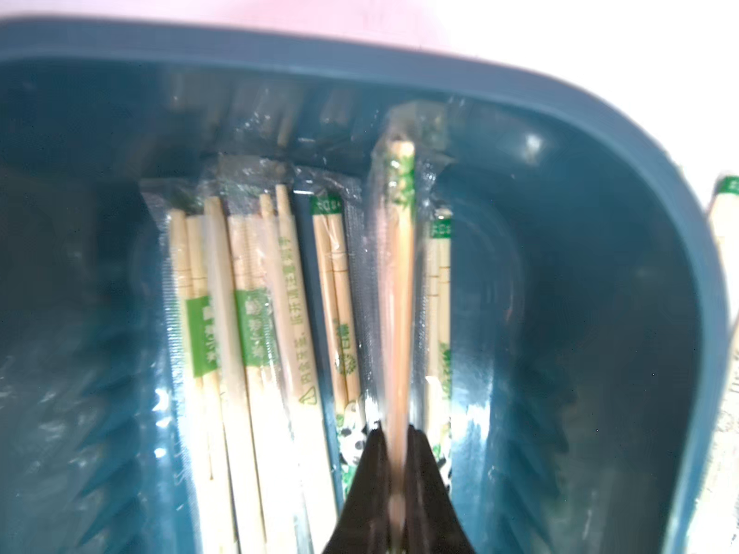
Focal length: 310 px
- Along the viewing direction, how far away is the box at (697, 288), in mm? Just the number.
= 52
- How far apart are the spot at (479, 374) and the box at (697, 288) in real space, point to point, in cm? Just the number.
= 7.8
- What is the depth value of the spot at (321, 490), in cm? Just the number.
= 12.3
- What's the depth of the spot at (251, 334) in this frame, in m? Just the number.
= 0.115
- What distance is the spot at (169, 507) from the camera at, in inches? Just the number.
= 5.2
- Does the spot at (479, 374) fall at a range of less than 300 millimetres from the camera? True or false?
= true
